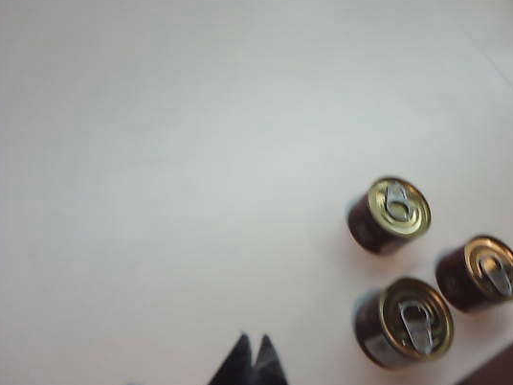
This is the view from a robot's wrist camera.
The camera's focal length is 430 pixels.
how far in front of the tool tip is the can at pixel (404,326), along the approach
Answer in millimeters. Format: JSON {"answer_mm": 132}
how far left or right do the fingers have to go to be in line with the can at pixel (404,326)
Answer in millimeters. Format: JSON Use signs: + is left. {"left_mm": -76}
